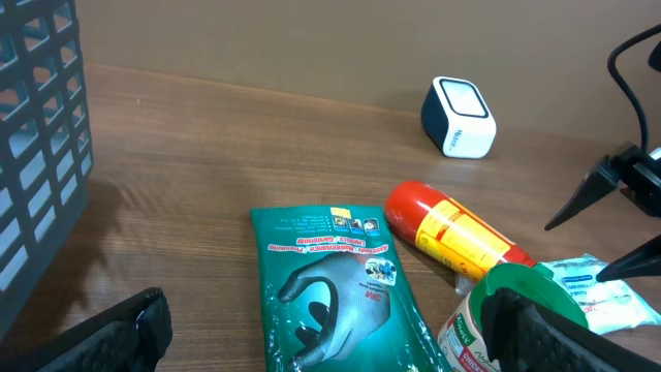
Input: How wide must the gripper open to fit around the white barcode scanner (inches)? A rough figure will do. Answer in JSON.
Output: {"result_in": 4}
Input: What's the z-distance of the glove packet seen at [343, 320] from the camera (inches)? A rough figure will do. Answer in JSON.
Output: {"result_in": 10}
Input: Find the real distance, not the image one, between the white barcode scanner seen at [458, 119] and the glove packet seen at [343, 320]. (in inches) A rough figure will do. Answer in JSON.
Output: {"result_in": 15}
